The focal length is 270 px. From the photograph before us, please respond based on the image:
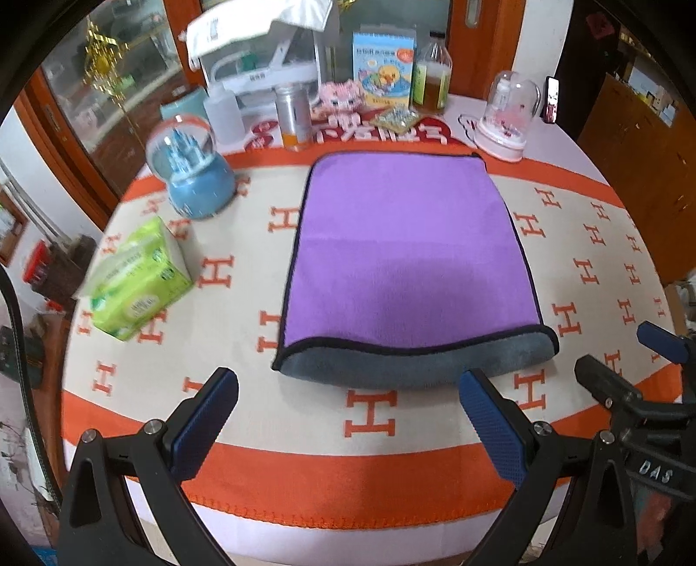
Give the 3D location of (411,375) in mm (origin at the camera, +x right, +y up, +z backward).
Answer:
(57, -71, -224)

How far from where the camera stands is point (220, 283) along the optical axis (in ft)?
0.949

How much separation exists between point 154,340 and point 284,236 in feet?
0.682

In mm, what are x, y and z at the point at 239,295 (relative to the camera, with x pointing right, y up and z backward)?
(-118, -1, -281)

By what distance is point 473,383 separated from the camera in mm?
97

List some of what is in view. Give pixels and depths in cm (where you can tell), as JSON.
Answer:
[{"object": "purple towel", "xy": [409, 248], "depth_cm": 29.7}, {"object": "can", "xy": [294, 118], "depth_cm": 34.4}, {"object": "glass dome", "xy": [507, 118]}, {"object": "green tissue pack", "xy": [139, 288], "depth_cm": 22.7}]

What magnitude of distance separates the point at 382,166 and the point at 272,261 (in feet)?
0.704

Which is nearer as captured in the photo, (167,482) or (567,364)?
(167,482)

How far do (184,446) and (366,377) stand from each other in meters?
0.175

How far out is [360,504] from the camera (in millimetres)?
186

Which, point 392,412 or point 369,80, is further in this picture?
point 369,80

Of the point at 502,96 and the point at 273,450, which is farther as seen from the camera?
the point at 502,96

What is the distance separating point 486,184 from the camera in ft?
1.127

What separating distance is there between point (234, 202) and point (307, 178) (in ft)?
0.364

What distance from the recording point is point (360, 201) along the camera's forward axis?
33.0 cm

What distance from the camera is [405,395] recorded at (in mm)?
231

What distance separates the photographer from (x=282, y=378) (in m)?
0.241

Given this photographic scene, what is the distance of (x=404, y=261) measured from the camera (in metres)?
0.289
